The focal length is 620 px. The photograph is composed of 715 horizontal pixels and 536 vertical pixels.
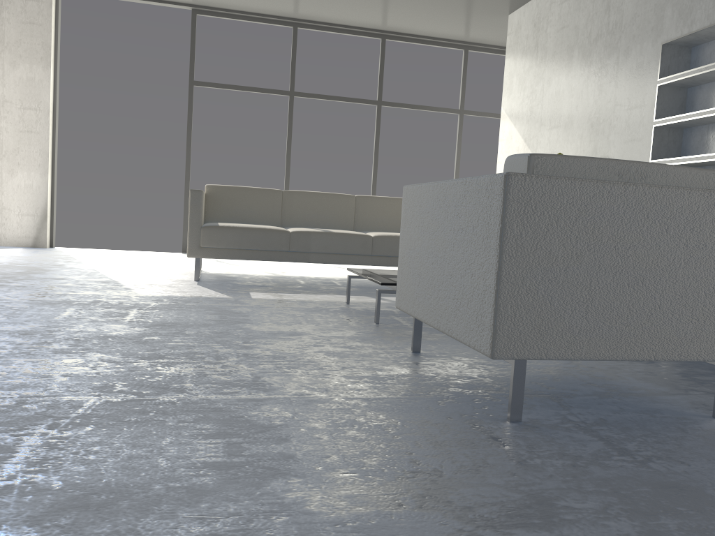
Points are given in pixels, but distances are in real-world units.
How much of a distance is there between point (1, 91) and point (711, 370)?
6.14m

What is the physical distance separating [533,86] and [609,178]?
4.19 meters

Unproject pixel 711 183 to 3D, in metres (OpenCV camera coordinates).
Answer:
(0.92, -0.22, 1.61)

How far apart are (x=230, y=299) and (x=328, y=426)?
6.63 feet

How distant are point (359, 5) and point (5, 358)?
16.6 ft

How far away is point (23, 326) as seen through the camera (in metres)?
2.25

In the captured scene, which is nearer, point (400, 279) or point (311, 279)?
point (400, 279)

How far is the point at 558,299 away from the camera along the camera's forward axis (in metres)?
1.47

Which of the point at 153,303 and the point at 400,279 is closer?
the point at 400,279

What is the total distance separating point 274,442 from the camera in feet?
4.15

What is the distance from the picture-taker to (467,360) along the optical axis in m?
2.15

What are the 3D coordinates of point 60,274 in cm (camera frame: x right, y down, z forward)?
(-188, 4, 391)

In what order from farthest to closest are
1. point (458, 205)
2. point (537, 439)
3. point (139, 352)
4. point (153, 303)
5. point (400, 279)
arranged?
point (153, 303)
point (400, 279)
point (139, 352)
point (458, 205)
point (537, 439)

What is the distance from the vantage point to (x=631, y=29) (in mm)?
4141

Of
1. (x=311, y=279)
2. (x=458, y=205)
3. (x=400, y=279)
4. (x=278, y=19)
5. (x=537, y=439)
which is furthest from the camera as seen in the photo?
(x=278, y=19)

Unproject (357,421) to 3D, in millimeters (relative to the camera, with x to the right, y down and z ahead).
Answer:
(-1, 354, 1429)

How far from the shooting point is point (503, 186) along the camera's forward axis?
142cm

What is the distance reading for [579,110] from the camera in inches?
185

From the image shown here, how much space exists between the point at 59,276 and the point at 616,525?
12.0 ft

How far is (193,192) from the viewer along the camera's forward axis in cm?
396

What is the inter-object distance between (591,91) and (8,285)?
4.04 m

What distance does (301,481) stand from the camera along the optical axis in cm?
109

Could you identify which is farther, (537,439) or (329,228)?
(329,228)
